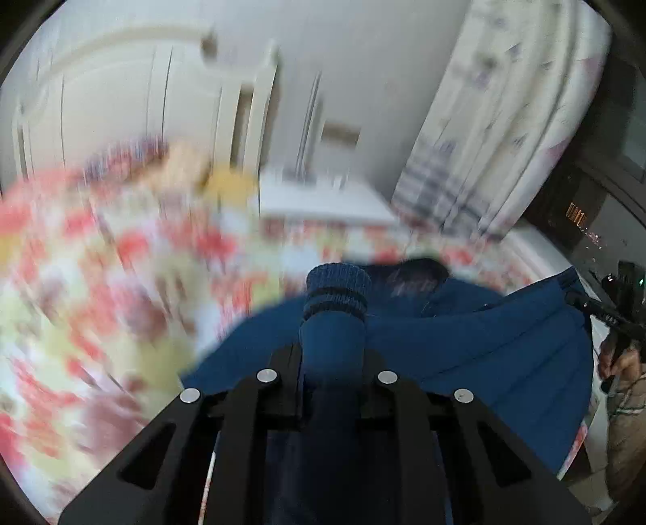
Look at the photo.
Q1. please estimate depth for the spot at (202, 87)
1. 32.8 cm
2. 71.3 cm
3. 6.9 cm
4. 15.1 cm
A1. 2

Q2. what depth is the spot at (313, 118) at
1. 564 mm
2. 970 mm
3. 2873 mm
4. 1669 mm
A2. 2

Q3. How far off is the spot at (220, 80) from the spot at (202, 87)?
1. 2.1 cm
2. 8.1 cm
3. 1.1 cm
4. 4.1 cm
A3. 2

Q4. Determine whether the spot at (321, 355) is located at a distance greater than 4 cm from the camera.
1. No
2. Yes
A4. 2

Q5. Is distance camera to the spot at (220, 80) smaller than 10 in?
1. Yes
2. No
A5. 2

